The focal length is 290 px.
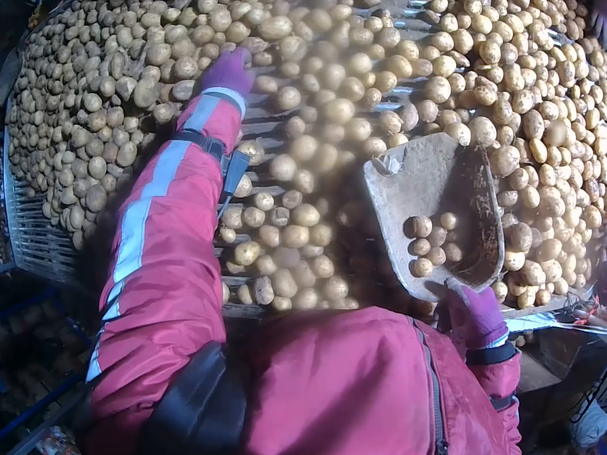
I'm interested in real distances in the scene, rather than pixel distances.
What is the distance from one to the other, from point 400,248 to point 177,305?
323 mm

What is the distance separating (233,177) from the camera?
40.2 cm

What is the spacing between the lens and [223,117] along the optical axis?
38.3 cm

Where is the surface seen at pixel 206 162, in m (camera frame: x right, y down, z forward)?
(-0.123, -0.080, 0.341)

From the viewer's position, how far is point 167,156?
12.11 inches

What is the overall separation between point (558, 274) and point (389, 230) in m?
0.41

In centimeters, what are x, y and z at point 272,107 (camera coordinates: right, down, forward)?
(-6.1, -22.4, 50.5)

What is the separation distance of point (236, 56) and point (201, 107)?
0.14 metres

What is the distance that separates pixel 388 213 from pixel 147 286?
0.33 m

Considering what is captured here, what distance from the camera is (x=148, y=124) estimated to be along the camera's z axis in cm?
52.3

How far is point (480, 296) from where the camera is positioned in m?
0.34

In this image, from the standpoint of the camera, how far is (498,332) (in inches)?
12.24

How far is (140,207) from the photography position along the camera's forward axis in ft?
0.83

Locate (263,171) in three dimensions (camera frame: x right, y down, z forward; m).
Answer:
(-0.077, -0.105, 0.533)

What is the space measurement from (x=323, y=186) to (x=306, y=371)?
0.34m

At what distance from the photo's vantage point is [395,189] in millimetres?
401

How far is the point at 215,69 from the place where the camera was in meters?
0.41
